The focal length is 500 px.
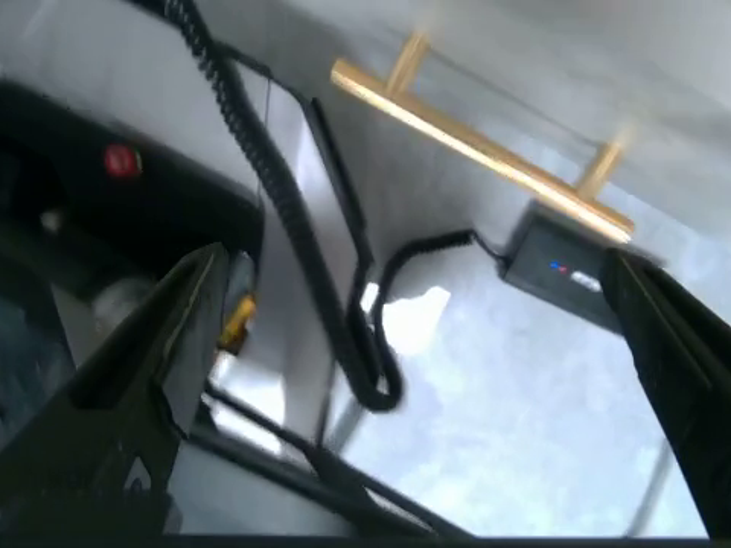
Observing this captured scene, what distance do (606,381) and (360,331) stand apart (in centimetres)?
40.3

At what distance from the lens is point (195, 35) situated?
15.50 inches

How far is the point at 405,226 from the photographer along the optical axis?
64.5cm

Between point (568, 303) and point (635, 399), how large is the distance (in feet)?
0.62

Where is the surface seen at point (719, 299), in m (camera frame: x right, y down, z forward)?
(0.475, 0.034, 0.642)

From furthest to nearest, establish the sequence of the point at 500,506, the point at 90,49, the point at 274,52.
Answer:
the point at 500,506, the point at 274,52, the point at 90,49

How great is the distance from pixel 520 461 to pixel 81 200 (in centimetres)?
67.0

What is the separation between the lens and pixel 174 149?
17.18 inches

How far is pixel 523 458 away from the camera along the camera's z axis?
2.422ft

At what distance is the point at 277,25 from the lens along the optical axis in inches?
23.02

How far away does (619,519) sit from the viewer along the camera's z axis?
29.49 inches

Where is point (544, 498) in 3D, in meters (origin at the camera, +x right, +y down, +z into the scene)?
(0.279, 0.350, 0.757)

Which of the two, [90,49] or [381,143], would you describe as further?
[381,143]

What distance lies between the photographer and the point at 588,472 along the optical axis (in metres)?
0.73

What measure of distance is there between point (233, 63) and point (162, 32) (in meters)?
0.07

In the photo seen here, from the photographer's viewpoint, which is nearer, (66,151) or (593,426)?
(66,151)

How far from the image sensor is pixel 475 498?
777 mm

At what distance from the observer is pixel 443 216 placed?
63.5cm

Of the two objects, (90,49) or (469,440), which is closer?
(90,49)

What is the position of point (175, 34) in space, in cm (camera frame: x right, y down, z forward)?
(-15.6, -19.7, 40.8)

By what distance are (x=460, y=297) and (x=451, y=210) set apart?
119mm

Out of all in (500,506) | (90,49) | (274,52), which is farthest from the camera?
(500,506)

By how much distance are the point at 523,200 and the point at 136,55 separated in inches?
17.53
